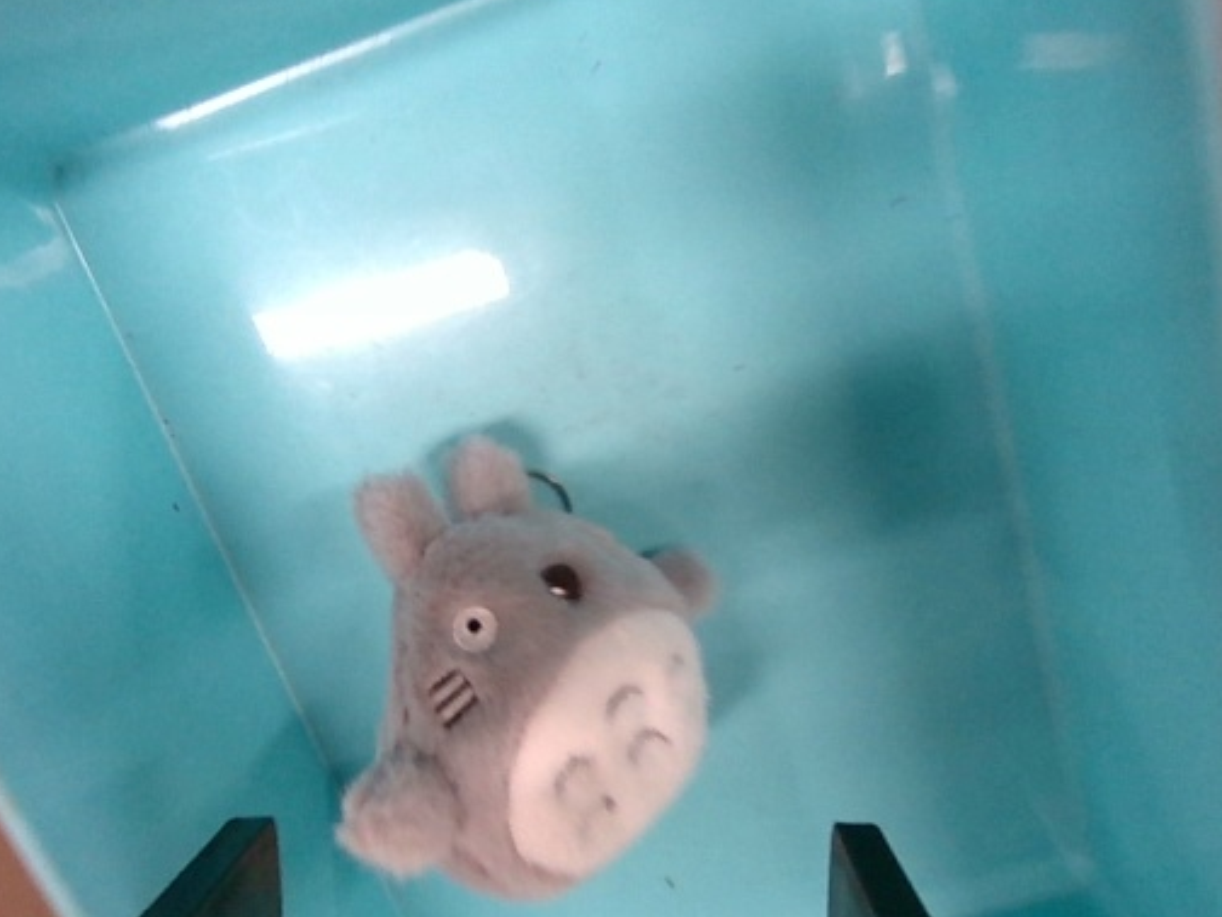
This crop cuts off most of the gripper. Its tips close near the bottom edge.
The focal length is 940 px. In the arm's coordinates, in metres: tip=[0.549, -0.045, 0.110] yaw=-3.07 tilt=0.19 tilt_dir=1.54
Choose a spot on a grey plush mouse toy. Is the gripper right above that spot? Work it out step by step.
Grey plush mouse toy: at (544, 728)
Going straight down, the gripper lands at: (569, 756)
Offset right in the picture ≈ -0.005 m
Offset up in the picture ≈ 0.007 m
Picture right, in the arm's axes = (cos(yaw), sin(yaw)) = (cos(-3.07), sin(-3.07)) = (-0.997, -0.072)
Picture up, in the arm's axes = (-sin(yaw), cos(yaw)) = (0.072, -0.997)
Move = offset right × picture right + offset up × picture up = -0.005 × (-0.997, -0.072) + 0.007 × (0.072, -0.997) = (0.005, -0.007) m
Goal = tip + move = (0.549, -0.045) + (0.005, -0.007) = (0.554, -0.052) m
Distance to move = √(0.005² + (-0.007)²) = 0.009 m
Lined up (within 0.02 m)? 0.009 < 0.02, so yes
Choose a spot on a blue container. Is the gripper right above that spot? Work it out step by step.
Blue container: at (830, 243)
Going straight down, the gripper lands at: (569, 756)
Offset right in the picture ≈ 0.065 m
Offset up in the picture ≈ 0.107 m
Picture right, in the arm's axes = (cos(yaw), sin(yaw)) = (cos(-3.07), sin(-3.07)) = (-0.997, -0.072)
Picture up, in the arm's axes = (-sin(yaw), cos(yaw)) = (0.072, -0.997)
Move = offset right × picture right + offset up × picture up = 0.065 × (-0.997, -0.072) + 0.107 × (0.072, -0.997) = (-0.057, -0.111) m
Goal = tip + move = (0.549, -0.045) + (-0.057, -0.111) = (0.492, -0.156) m
Distance to move = √((-0.057)² + (-0.111)²) = 0.125 m
Lined up (within 0.02 m)? 0.125 ≥ 0.02, so no
